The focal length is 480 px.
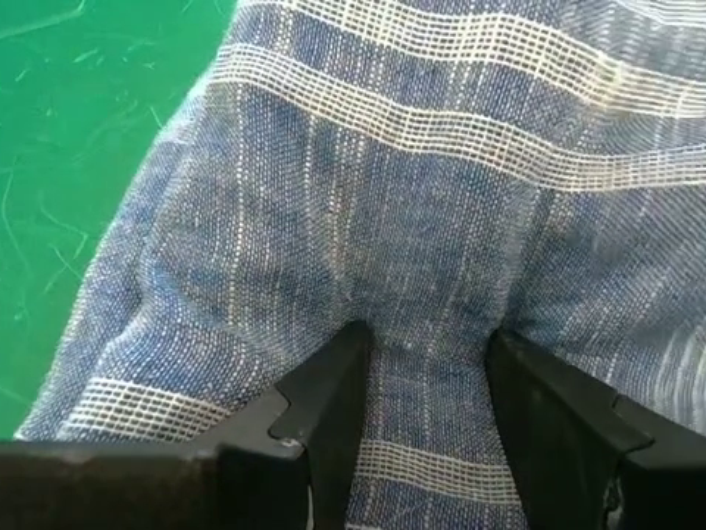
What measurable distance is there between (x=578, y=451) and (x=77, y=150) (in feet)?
0.468

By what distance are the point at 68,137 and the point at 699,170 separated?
0.515 ft

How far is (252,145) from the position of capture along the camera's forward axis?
92mm

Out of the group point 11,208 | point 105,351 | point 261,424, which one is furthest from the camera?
point 11,208

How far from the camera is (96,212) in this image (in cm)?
13.1

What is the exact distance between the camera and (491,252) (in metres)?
0.095

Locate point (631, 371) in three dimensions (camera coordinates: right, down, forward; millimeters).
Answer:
(59, 23, 98)

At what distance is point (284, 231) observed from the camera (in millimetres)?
96

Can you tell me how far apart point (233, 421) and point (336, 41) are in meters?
0.069

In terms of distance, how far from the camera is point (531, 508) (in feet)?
0.265

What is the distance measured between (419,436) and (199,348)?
48 mm

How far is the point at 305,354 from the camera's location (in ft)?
0.322

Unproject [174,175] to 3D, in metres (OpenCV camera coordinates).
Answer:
(-0.036, -0.018, 0.097)

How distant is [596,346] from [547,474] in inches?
1.38

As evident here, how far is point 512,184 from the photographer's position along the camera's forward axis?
0.091 metres

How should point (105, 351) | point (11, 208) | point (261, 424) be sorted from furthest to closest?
point (11, 208), point (105, 351), point (261, 424)

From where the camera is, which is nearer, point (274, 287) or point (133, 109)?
point (274, 287)

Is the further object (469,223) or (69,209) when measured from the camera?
(69,209)

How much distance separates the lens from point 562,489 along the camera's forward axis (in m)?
0.069

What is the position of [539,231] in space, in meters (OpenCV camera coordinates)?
(0.037, -0.007, 0.094)

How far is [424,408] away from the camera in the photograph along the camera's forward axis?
0.324 ft

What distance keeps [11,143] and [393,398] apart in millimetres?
126

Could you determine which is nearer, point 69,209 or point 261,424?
point 261,424
